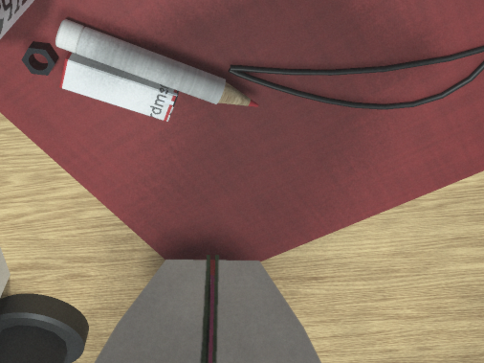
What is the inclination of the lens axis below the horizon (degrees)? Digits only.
48
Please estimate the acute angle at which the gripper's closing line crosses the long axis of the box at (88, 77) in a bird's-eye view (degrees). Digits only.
21
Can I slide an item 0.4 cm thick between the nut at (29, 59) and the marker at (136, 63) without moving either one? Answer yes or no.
Yes
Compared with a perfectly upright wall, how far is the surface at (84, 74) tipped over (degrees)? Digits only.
90
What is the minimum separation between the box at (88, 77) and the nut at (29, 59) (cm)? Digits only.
0.5
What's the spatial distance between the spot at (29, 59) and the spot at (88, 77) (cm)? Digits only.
3.4
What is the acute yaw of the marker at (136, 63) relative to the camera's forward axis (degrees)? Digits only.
63
